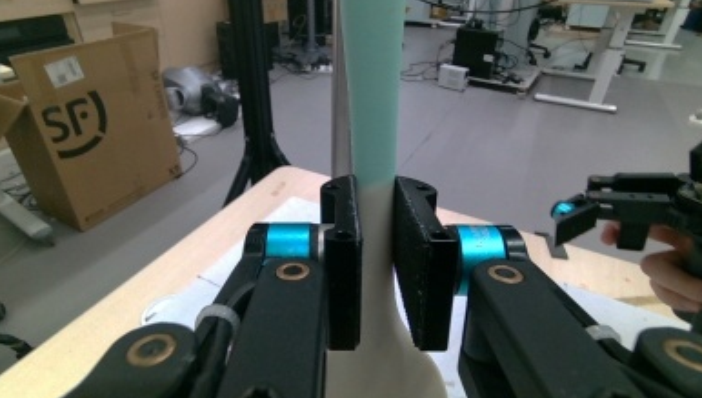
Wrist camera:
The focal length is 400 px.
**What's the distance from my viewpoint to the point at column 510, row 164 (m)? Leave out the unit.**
2.12

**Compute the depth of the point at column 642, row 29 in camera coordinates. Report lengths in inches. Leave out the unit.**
163

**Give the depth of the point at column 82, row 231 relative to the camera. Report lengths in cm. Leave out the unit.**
151

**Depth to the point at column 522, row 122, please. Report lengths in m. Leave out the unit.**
2.63

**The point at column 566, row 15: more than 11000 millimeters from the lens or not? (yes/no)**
No

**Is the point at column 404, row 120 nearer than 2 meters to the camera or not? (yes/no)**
No

